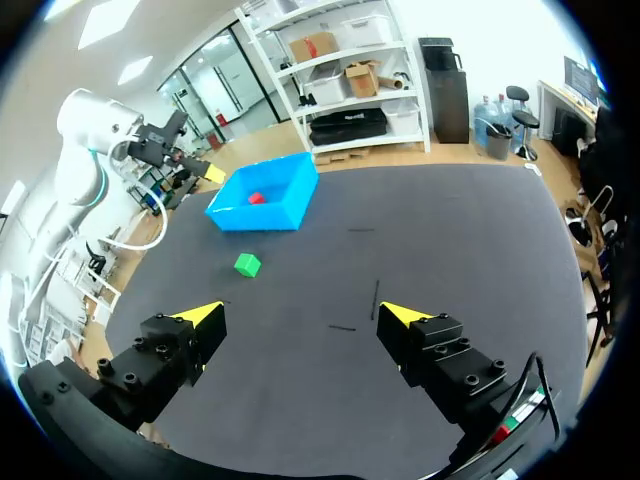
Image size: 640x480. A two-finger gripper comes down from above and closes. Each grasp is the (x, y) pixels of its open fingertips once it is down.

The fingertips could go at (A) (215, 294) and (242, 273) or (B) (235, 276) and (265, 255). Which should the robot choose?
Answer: B

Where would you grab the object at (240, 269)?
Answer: [[238, 279], [262, 255]]

